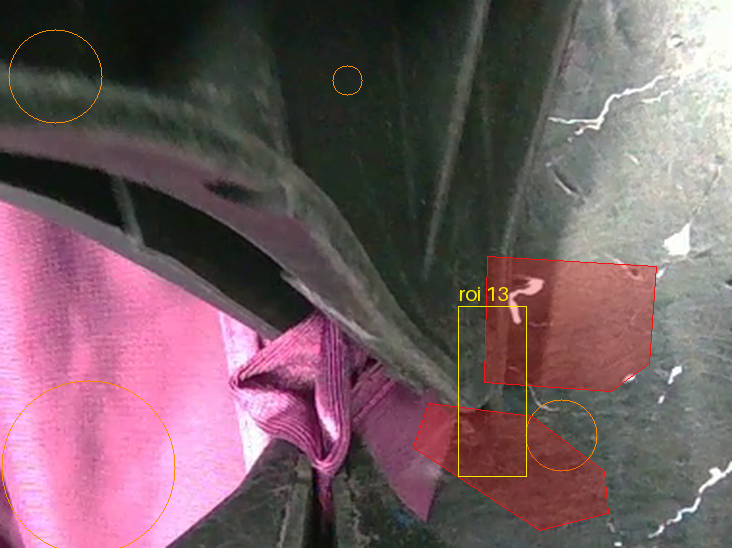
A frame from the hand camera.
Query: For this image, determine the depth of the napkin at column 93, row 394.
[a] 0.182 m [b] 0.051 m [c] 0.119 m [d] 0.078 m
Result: a
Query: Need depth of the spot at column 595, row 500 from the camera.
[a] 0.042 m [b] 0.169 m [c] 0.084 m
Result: b
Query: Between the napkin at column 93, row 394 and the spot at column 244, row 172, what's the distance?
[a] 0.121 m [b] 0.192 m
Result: a
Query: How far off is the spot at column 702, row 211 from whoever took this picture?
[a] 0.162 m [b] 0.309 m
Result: a
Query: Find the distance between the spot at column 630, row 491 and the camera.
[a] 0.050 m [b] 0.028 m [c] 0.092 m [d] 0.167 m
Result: d
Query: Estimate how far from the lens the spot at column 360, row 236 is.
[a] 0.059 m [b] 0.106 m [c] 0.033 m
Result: b
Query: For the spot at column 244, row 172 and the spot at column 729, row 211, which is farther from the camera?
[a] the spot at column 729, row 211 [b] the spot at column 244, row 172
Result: a
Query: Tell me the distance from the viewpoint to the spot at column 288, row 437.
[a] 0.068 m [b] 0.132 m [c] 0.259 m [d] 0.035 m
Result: b
